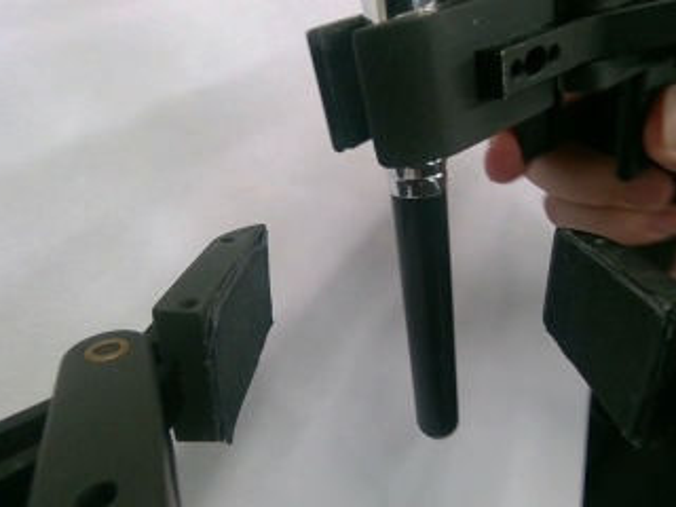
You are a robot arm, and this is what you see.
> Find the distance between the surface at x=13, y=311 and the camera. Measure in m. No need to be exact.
0.13 metres
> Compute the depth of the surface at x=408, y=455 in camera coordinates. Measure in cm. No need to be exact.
17 centimetres
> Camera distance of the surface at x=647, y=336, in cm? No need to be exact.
7 centimetres
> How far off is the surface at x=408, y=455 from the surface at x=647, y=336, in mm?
122 millimetres
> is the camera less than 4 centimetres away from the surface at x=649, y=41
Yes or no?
no
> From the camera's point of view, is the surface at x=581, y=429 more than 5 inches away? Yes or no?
yes
